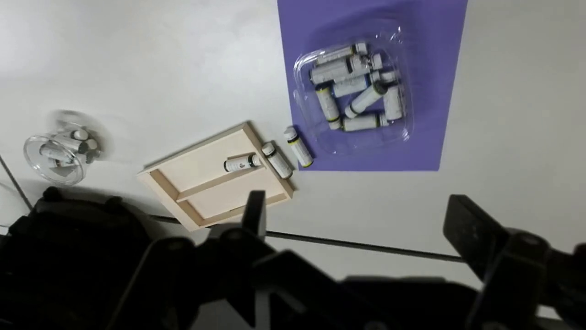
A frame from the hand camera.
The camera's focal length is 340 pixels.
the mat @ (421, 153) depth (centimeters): 60.2
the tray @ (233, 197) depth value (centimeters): 73.7
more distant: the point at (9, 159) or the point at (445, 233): point at (9, 159)
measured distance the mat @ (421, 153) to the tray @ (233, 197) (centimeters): 39.6
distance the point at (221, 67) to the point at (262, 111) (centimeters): 10.2
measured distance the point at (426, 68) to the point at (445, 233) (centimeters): 41.8
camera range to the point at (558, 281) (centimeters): 11.2
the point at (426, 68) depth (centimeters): 51.3
